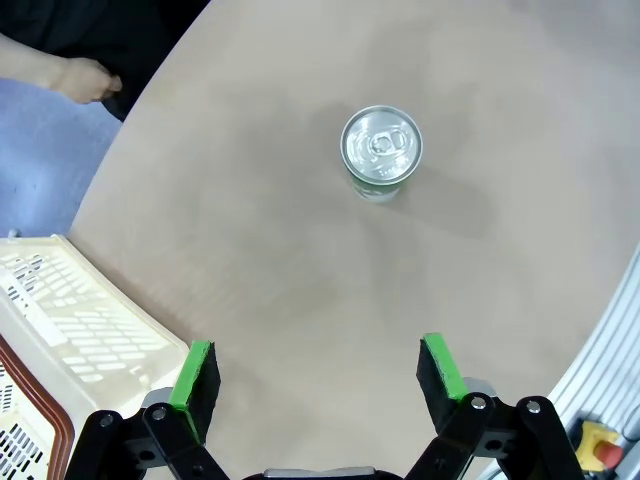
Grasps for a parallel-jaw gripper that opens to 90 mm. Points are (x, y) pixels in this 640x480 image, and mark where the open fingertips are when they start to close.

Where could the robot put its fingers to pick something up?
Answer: [[328, 145], [430, 165]]

